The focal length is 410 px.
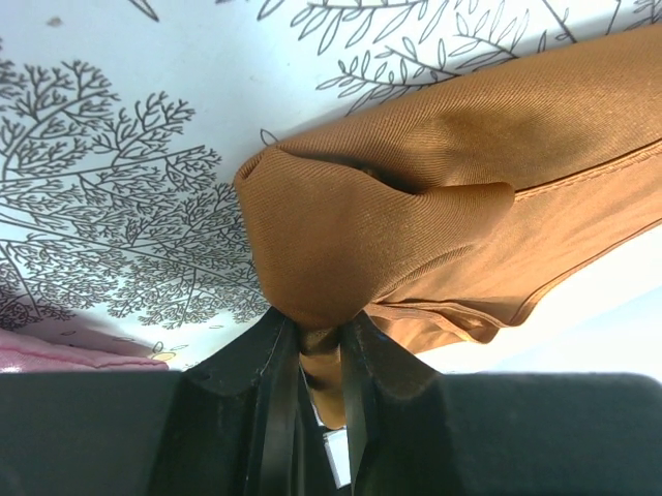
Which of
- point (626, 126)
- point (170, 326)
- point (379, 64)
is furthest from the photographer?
point (170, 326)

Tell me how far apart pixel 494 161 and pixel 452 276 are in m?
0.085

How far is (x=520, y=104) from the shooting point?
3.55 inches

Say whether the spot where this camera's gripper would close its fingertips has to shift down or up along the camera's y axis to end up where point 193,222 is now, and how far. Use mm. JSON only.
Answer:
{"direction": "up", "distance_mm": 25}

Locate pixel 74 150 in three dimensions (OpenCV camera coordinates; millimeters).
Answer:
(-45, -19, 73)

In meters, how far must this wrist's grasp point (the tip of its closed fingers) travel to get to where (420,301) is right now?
0.063

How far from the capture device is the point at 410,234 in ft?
0.329

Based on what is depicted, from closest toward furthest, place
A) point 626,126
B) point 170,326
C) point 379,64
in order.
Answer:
point 379,64
point 626,126
point 170,326

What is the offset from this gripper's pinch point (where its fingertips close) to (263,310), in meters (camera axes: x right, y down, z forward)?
(-0.022, 0.005, 0.011)

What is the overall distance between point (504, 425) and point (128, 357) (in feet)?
0.453

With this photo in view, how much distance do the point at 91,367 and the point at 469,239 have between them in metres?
0.116

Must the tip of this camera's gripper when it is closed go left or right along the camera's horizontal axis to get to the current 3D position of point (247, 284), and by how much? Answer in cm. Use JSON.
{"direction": "left", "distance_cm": 2.4}

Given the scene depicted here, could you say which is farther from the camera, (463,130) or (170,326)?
(170,326)

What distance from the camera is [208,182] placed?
0.092 meters

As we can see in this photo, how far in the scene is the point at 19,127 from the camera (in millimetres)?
66

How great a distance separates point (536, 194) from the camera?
140 mm

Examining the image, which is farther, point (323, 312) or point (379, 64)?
point (323, 312)

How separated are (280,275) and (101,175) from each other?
4.8 centimetres

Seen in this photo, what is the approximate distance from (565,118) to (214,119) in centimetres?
8.2

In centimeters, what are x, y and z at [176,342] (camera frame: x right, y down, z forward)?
(-5.7, 3.6, 15.9)

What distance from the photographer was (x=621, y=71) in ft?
0.295

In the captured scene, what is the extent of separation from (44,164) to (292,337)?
0.204ft

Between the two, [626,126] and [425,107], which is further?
[626,126]

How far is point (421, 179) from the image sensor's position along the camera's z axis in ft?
0.335

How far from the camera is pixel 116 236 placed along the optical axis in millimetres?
96

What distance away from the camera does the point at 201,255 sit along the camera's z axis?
11.5 cm

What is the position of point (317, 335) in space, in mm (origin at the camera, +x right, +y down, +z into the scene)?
(-2, 26, 126)
